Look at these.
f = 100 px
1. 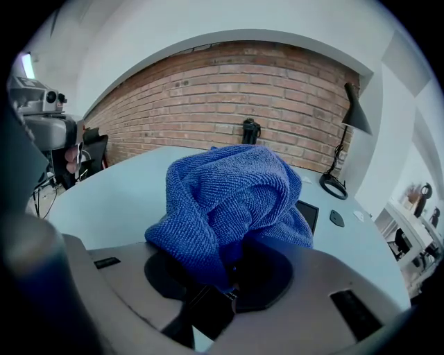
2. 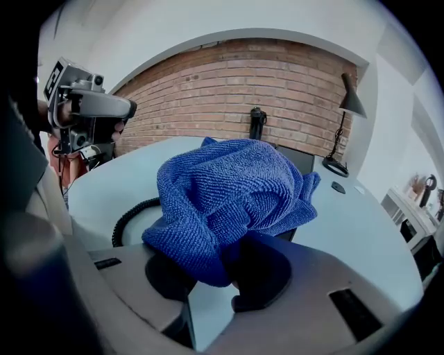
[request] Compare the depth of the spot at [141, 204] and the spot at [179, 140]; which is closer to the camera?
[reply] The nearer one is the spot at [141, 204].
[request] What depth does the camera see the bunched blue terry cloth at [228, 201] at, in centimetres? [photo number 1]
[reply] 7.0 centimeters from the camera.
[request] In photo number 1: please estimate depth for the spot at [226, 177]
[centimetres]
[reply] Maybe 6.8 centimeters.
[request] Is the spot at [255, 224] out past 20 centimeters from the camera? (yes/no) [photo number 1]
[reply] no
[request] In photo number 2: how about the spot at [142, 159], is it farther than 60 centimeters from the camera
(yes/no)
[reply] no
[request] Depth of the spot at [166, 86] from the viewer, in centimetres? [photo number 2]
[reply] 65.2 centimeters.
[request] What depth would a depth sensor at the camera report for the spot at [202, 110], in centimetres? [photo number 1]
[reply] The camera is 58.3 centimeters from the spot at [202, 110].
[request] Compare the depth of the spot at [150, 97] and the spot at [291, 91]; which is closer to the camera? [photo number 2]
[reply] Pretty sure it's the spot at [291, 91].
